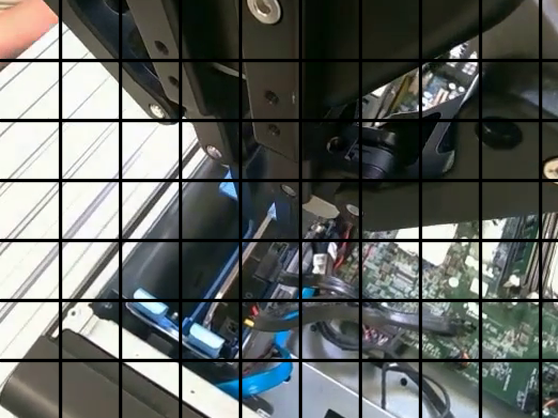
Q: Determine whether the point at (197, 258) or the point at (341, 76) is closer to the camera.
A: Pretty sure it's the point at (341, 76).
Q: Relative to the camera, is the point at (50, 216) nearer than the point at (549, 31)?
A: no
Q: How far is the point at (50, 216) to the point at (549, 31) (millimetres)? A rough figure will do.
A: Roughly 386 mm in a straight line.
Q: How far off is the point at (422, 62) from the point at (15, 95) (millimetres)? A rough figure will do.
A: Looks like 449 mm.
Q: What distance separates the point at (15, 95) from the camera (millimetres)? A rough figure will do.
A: Its depth is about 411 mm.
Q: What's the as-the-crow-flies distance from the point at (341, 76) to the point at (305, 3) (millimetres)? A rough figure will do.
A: Around 21 mm.
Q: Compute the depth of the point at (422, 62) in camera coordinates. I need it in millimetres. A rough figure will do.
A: The point at (422, 62) sits about 71 mm away.
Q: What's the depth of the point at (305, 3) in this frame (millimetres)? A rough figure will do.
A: Close to 61 mm.
